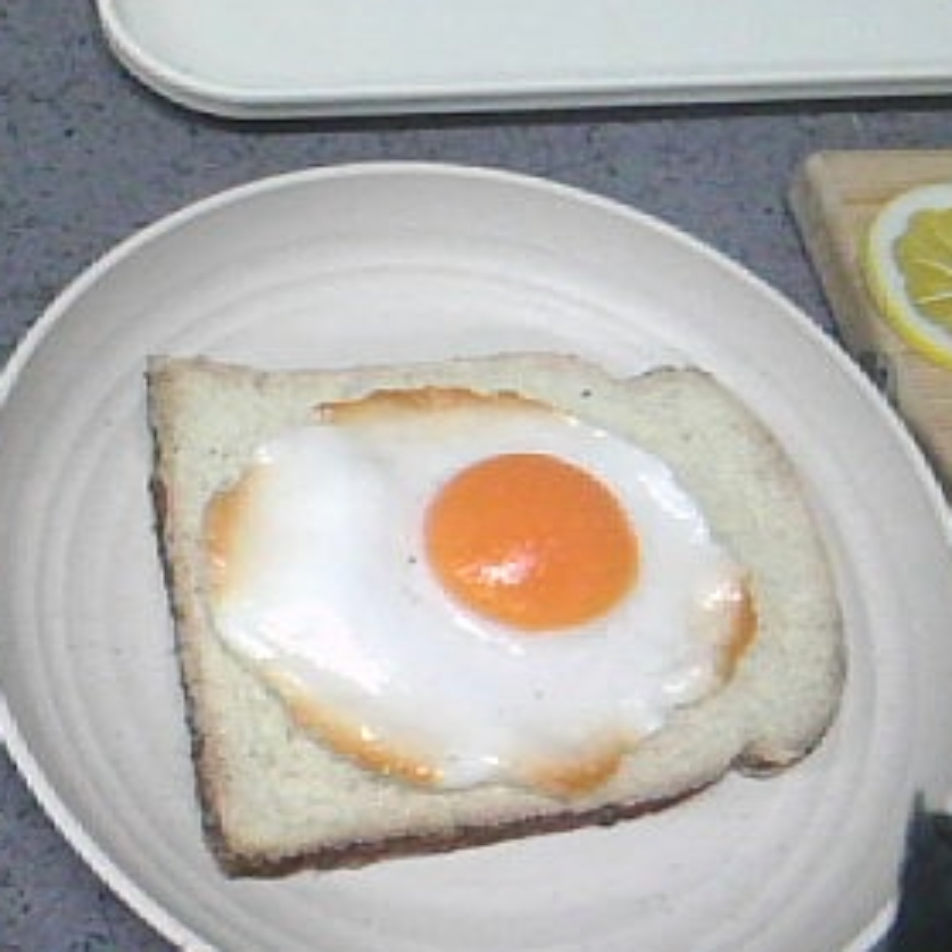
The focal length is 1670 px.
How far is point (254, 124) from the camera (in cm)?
40.7
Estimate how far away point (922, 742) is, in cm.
32.6
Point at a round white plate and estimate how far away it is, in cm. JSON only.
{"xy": [643, 940], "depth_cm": 30.6}
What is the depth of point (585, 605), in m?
0.317
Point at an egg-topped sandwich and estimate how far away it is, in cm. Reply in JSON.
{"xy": [493, 598], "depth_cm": 31.4}
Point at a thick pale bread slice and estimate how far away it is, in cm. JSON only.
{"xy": [288, 806], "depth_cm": 29.4}
